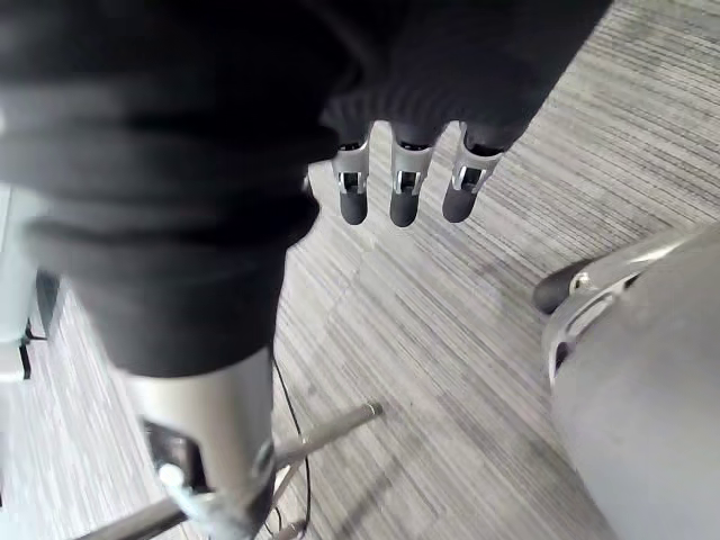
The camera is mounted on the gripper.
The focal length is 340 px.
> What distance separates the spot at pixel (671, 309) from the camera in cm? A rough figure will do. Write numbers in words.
eighteen centimetres
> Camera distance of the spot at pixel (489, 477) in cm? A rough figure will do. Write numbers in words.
sixty-two centimetres
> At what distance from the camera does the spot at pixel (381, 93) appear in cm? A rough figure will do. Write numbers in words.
seven centimetres
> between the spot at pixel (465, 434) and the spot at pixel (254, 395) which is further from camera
the spot at pixel (465, 434)
